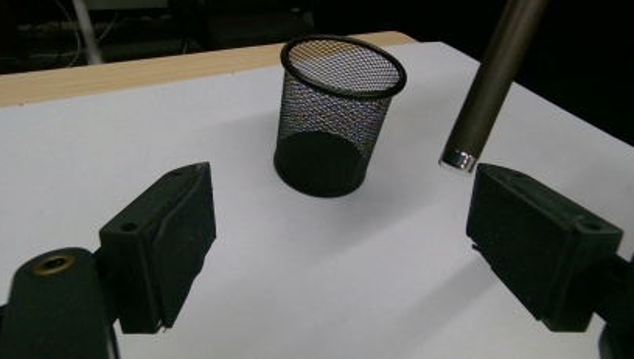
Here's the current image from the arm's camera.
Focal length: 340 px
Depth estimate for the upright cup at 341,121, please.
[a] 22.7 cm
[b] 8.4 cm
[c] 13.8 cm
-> a
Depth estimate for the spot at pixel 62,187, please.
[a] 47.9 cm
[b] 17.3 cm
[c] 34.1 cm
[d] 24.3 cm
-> d
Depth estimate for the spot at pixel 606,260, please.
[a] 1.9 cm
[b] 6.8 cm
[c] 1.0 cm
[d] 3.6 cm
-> b
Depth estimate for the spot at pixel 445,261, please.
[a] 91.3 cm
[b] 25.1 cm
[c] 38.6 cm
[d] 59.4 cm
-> b
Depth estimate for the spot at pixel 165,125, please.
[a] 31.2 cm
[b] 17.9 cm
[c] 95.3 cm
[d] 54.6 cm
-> a
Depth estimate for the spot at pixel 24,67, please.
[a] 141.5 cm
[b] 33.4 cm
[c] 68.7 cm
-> a
